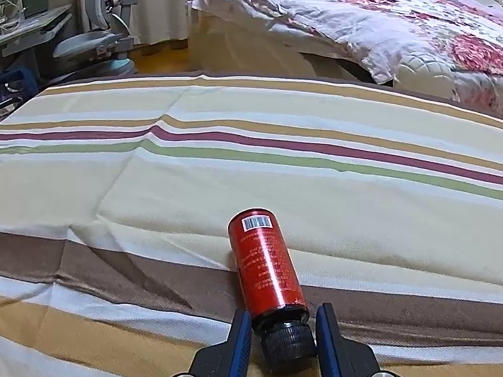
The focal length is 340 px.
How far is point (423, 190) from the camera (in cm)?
21.0
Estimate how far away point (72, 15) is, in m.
1.70
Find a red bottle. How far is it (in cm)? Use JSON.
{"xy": [267, 270], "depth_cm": 13.4}
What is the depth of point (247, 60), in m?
1.08
